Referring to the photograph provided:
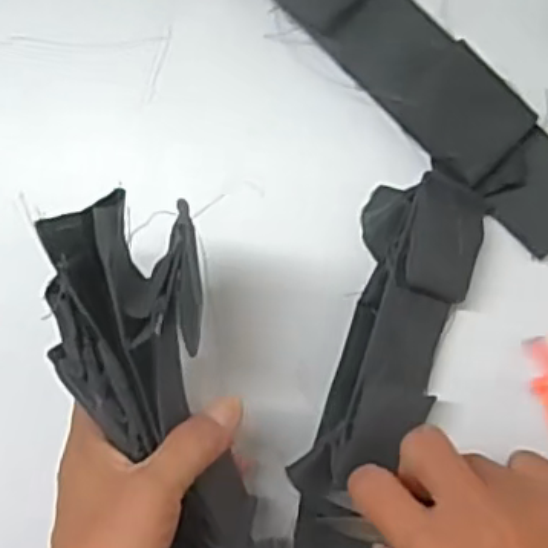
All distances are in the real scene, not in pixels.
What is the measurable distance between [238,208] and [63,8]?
0.140 meters

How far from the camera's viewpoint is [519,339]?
0.413 metres

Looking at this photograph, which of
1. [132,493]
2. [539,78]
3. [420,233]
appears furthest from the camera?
[539,78]

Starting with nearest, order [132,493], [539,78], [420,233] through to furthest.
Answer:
[132,493], [420,233], [539,78]

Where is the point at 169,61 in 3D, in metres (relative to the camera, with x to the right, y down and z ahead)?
(-0.053, -0.108, 0.440)

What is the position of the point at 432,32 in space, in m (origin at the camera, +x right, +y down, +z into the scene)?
(0.075, -0.114, 0.408)

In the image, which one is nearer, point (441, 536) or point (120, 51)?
point (441, 536)

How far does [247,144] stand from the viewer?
0.436m

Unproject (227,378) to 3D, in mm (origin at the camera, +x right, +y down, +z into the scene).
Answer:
(-24, 54, 433)

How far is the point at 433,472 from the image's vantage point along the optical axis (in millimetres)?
301

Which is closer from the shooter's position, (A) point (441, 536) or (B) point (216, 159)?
(A) point (441, 536)

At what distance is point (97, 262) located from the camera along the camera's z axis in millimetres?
320

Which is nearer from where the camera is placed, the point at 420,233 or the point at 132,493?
the point at 132,493

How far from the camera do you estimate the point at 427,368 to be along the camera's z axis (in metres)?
0.411

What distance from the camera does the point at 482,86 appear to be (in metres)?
0.406

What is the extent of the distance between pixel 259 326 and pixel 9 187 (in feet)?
0.488

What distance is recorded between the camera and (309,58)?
42.7 centimetres

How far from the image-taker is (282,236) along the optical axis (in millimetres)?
431

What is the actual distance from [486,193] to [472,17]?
88mm

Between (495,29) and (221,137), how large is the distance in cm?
14.5

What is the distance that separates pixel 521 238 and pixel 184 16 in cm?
20.3

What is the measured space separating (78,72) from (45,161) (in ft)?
0.162

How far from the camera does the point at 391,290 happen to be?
1.256ft
